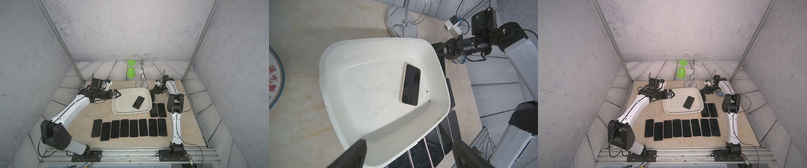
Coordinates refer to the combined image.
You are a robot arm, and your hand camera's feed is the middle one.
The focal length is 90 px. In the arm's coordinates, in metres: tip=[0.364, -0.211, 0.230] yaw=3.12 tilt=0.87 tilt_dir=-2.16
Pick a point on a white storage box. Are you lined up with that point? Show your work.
White storage box: at (327, 65)
Spot straight below the gripper: (366, 122)
Error right in the image ≈ -0.092 m
Error up in the image ≈ 0.107 m
Image right, in the arm's axes = (cos(yaw), sin(yaw)) = (cos(3.12), sin(3.12)) = (-1.000, 0.022)
Image up, in the arm's axes = (-sin(yaw), cos(yaw)) = (-0.022, -1.000)
Move = error right × image right + error up × image up = -0.092 × (-1.000, 0.022) + 0.107 × (-0.022, -1.000) = (0.090, -0.109) m
Target = tip + move = (0.364, -0.211) + (0.090, -0.109) = (0.454, -0.320) m
Distance to move = √(0.090² + (-0.109)²) = 0.141 m
Lined up (within 0.02 m)? 0.141 ≥ 0.02, so no
